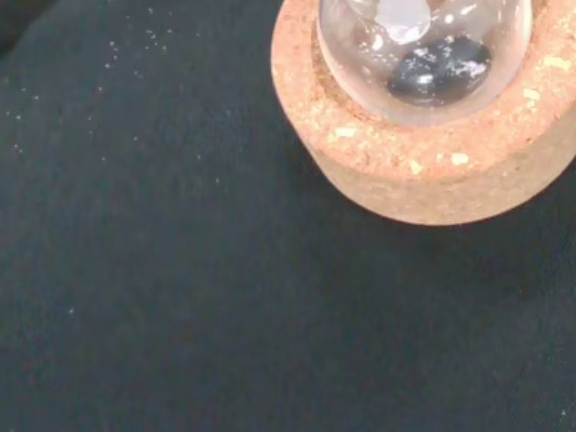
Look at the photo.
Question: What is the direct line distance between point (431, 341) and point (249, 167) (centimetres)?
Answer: Roughly 7.0 cm.

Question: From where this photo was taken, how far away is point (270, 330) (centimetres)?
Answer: Roughly 22.6 cm.

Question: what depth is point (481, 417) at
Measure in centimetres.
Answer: Roughly 20.3 cm.

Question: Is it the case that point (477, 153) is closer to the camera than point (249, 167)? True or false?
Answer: True.

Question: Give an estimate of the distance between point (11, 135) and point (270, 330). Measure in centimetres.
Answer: Roughly 10.5 cm.

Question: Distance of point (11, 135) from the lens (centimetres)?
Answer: Roughly 27.4 cm.

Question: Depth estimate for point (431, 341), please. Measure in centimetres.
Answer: Roughly 21.3 cm.

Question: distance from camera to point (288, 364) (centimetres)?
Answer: Roughly 22.1 cm.

